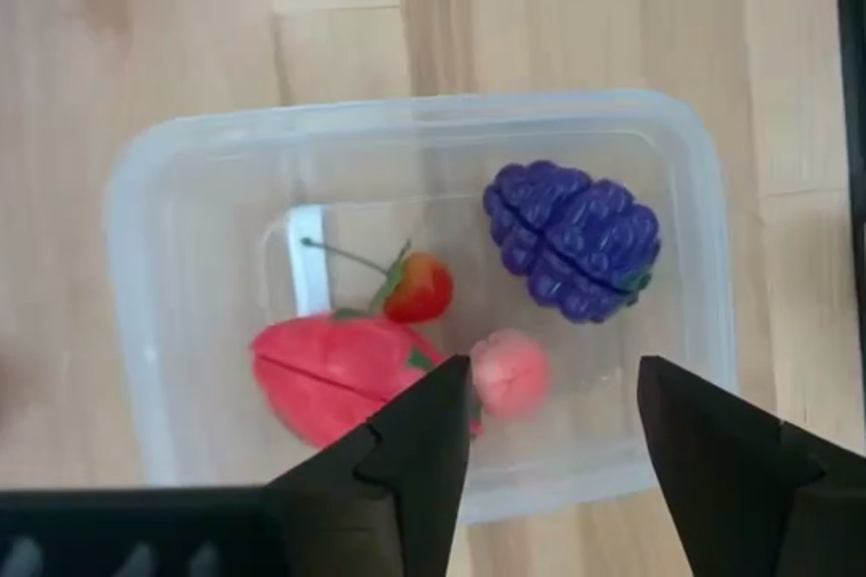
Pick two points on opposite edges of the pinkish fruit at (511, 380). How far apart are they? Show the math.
Real size ≈ 3.0 cm
Endpoints: (507, 329), (514, 417)
Size in pixels = √((514 - 507)² + (417 - 329)²) = 88 px
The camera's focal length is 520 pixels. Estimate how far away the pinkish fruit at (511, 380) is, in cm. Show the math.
Distance = focal length · real size / size in pixels = 520 · 3.0 / 88 = 17.7 cm
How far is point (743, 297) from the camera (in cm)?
21.9
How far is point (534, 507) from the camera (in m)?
0.155
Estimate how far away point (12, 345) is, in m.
0.177
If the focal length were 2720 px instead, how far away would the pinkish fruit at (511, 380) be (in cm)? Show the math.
Distance = focal length · real size / size in pixels = 2720 · 3.0 / 88 = 92.7 cm
